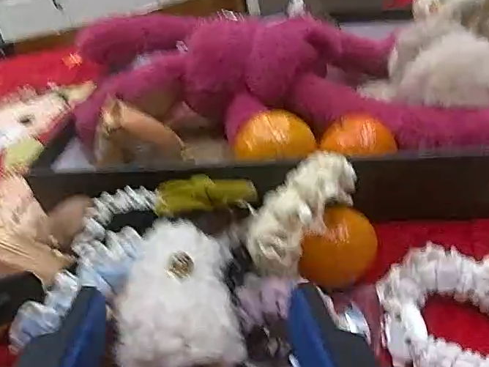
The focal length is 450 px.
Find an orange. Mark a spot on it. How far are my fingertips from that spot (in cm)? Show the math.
Where the fingertips would meet: at (202, 301), depth ≈ 12.9 cm
Orange: at (274, 135), depth ≈ 20.8 cm
Forward = object depth − fingertip depth = 20.8 − 12.9 = 7.9 cm
Right of the fingertips ≈ 3.4 cm
Down from the fingertips ≈ -5.6 cm
Distance = √(forward² + right² + down²) = √(7.9² + 3.4² + (-5.6)²) = 10.3 cm
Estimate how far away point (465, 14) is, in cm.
21.1
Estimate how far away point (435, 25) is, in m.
0.206
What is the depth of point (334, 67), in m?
0.256
